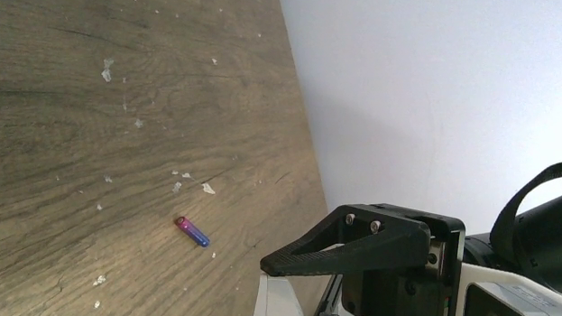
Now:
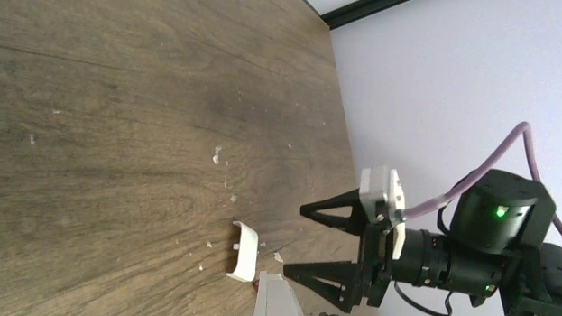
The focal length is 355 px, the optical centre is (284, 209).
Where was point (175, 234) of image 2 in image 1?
[53, 169]
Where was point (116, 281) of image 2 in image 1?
out of view
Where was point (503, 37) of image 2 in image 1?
out of view
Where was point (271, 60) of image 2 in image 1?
out of view
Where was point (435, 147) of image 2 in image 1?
[385, 59]
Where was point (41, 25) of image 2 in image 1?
out of view
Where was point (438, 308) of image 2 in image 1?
hidden
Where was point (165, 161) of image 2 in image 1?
[23, 76]
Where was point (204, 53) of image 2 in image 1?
out of view
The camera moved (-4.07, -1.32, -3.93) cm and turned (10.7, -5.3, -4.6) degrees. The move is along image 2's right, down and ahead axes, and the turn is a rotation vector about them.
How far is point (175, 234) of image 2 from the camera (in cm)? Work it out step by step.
In image 1: (53, 169)
Lens distortion: small
Corrected for the turn = (53, 169) rotated by (-10.7, 5.3, 4.6) degrees = (100, 220)
Shift in x = 100 - 175 = -75 px
Pixels from centre = 100 - 284 = -184 px
Depth = (focal length × move right - pixels from centre × move ahead) / shift = (355 × (-4.07) - (-184) × (-3.93)) / (-75) = (-1444.85 - 723.12) / (-75) = -2167.97 / (-75) = 28.9 cm
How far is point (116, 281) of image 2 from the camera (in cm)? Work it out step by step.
In image 1: out of view, so can't triangulate
Estimated depth ≈ 23.0 cm
